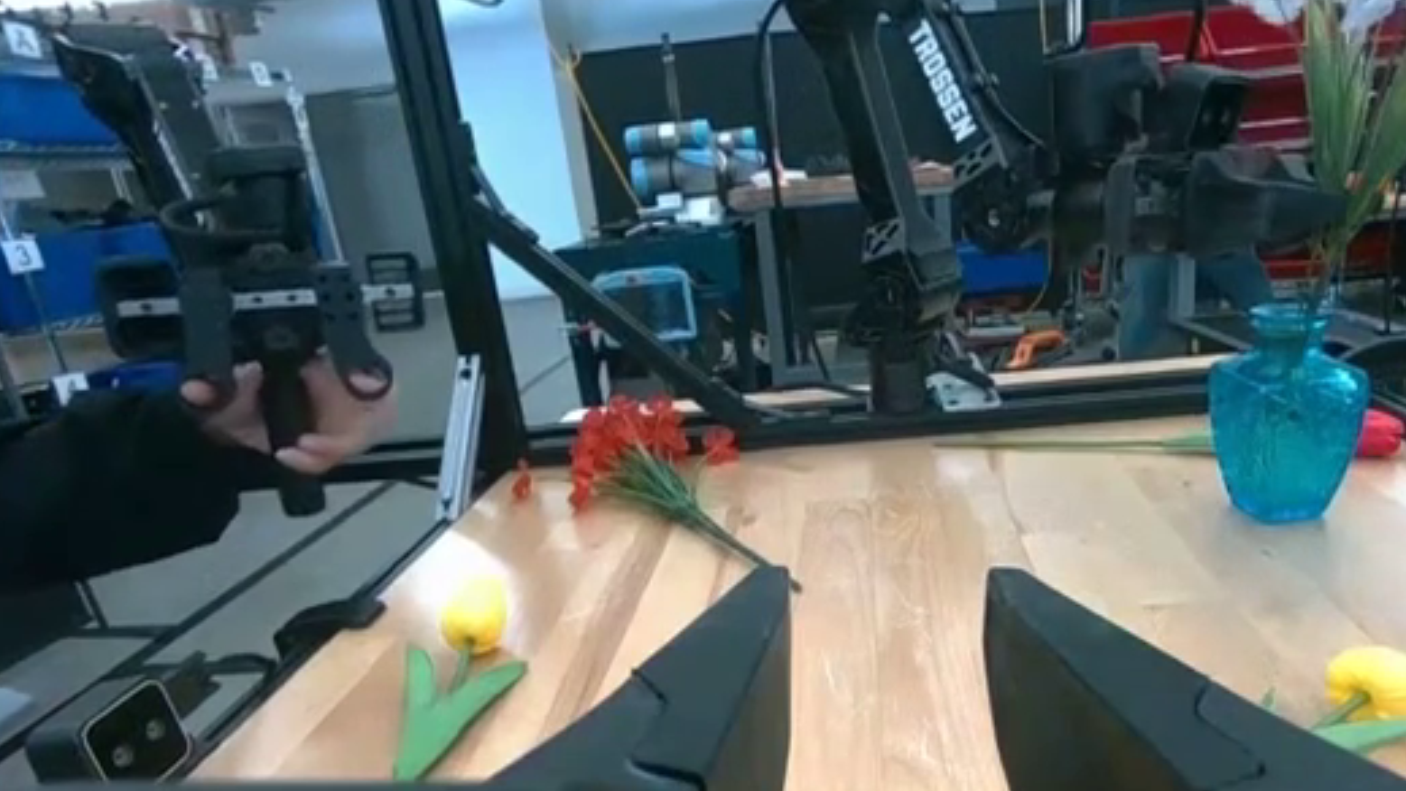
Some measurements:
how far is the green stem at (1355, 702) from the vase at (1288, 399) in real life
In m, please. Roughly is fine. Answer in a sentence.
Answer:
The vase at (1288, 399) and the green stem at (1355, 702) sit about 0.21 metres from each other.
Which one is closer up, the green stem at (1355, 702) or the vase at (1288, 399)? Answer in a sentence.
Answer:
Of the two, the green stem at (1355, 702) and the vase at (1288, 399), the one nearest the camera is the green stem.
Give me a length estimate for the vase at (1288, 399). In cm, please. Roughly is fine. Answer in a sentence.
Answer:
The overall length of the vase at (1288, 399) works out to 13 centimetres.
